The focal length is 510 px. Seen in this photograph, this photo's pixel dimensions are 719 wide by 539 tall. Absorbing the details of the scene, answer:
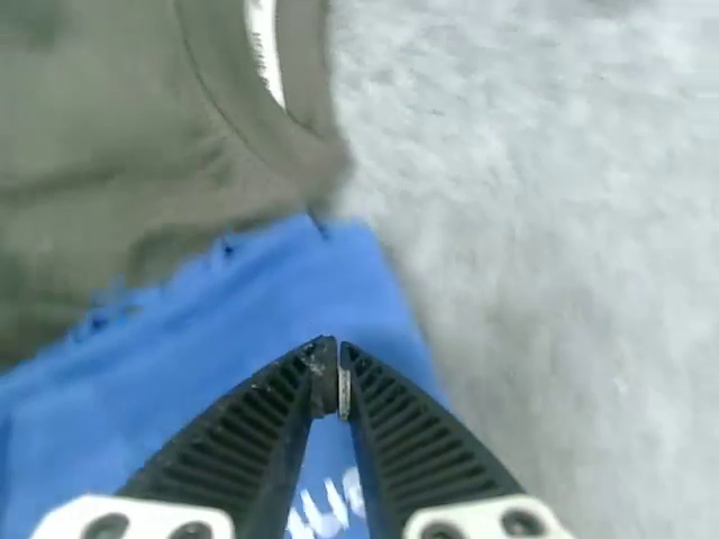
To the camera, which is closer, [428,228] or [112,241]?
[112,241]

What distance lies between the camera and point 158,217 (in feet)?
0.515

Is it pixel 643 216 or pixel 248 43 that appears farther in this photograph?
pixel 643 216

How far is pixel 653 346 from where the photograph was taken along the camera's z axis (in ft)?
0.693

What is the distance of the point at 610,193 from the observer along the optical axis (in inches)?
7.85

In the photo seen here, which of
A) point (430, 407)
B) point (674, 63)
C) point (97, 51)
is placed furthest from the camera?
point (674, 63)

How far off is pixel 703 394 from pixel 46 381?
0.823ft

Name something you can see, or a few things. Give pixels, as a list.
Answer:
- blue shirt (226, 338)

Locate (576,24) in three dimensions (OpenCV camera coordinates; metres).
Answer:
(0.077, -0.091, 0.189)

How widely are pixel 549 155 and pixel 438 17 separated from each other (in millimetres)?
64

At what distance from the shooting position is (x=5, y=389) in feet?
0.490

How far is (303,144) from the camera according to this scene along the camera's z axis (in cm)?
16.8

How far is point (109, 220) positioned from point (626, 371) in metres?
0.200

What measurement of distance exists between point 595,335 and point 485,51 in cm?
11.8

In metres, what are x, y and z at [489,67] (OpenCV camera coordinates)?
(0.043, -0.073, 0.182)

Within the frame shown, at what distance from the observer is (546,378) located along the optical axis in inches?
7.92

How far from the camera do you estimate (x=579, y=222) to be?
0.197m

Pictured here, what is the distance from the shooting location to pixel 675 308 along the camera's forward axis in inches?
8.34
